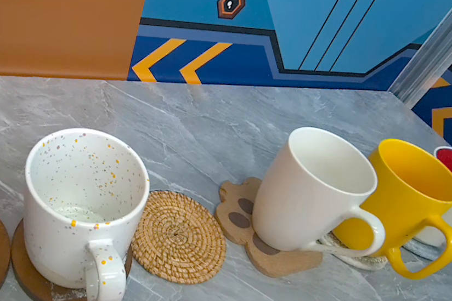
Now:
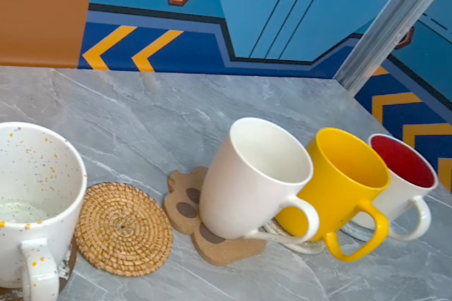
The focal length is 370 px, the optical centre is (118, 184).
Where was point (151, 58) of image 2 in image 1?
[199, 70]
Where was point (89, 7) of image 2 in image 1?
[140, 21]
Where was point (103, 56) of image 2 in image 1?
[152, 69]
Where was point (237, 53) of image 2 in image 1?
[286, 65]
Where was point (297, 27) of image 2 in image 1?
[349, 38]
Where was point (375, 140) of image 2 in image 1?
[442, 153]
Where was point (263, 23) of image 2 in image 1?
[314, 35]
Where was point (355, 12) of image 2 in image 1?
[413, 23]
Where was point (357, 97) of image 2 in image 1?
[415, 110]
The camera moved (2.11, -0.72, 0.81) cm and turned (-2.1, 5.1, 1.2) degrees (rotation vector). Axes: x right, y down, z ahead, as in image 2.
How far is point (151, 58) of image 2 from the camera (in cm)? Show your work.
Same point in image 1: (199, 70)
Lens distortion: small, but non-square pixels can throw off triangulation
Depth ≈ 60.9 cm
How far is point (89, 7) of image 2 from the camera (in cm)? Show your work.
Same point in image 1: (140, 21)
Lens distortion: small, but non-square pixels can throw off triangulation
Depth ≈ 51.1 cm
